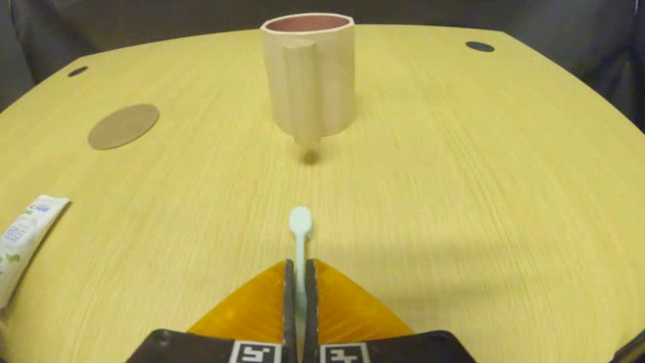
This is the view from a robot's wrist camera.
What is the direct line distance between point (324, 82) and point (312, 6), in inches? About 15.5 in
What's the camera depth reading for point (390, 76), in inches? About 13.1 in
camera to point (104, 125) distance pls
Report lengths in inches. About 10.9 in
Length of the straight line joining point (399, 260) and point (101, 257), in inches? About 7.5 in
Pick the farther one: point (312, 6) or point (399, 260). Point (312, 6)
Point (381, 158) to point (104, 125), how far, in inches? About 12.3 in
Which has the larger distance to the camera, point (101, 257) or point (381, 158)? Point (381, 158)
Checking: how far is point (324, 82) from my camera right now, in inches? About 8.3 in
